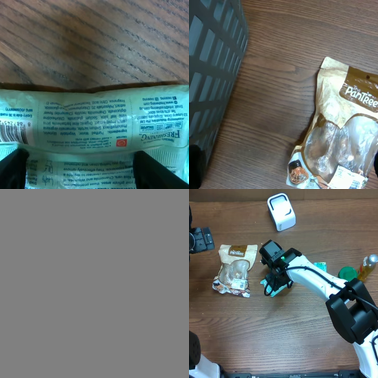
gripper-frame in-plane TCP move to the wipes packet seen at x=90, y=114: right: 0.4 cm and up: 2.8 cm
